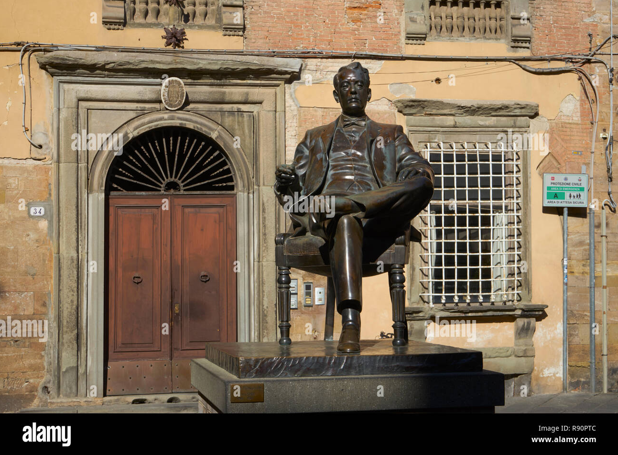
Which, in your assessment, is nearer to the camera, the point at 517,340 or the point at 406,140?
the point at 406,140

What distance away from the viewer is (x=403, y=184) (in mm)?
4336

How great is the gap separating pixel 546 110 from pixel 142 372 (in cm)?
582

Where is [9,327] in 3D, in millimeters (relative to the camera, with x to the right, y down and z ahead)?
(-3309, 1098, 8642)

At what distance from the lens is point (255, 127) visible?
922cm

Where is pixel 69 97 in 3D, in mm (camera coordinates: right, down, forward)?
(-2711, -1469, 8844)

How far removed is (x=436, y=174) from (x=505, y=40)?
6.33 ft

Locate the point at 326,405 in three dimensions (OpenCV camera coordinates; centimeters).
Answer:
(9, 88, 387)

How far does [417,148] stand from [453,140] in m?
0.48

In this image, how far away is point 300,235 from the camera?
491cm

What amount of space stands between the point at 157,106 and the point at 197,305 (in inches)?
92.8

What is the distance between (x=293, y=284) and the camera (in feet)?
30.1

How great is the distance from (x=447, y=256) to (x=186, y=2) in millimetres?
4359

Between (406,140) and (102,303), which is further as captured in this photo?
(102,303)

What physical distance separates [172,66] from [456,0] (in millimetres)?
3590

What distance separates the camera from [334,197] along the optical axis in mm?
4297

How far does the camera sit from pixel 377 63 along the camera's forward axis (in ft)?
30.9

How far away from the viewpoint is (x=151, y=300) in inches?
360

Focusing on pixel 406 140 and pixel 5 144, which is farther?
pixel 5 144

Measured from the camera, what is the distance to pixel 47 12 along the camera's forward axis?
883 cm

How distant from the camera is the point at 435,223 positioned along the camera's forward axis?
31.3 feet
